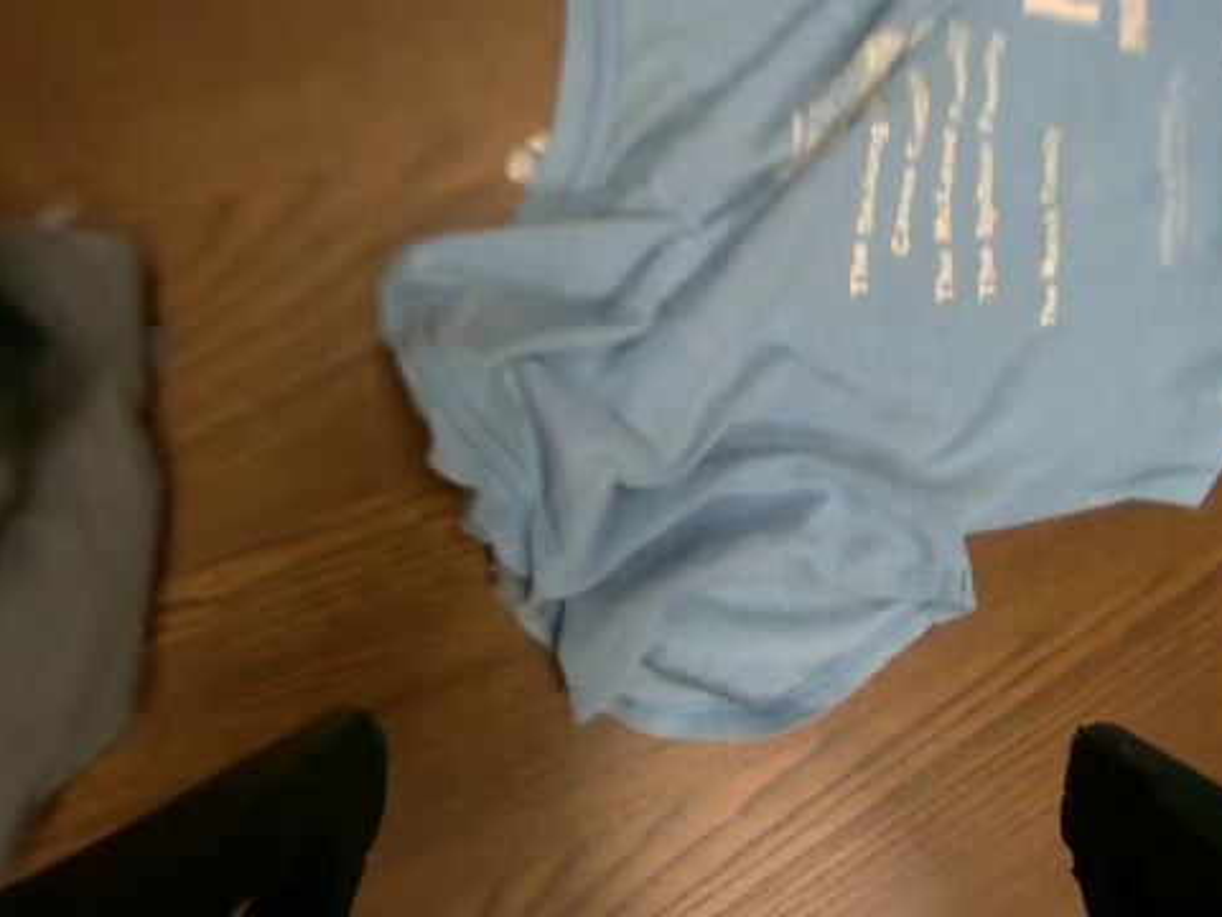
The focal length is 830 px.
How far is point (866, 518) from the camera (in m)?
0.355
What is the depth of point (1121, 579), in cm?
39.1
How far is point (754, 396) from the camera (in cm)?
34.5
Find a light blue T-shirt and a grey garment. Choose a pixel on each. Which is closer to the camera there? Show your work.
Light blue T-shirt: at (871, 314), depth ≈ 35.5 cm
Grey garment: at (42, 676), depth ≈ 24.9 cm
Compare the depths: 24.9 < 35.5
Closer to the camera: grey garment
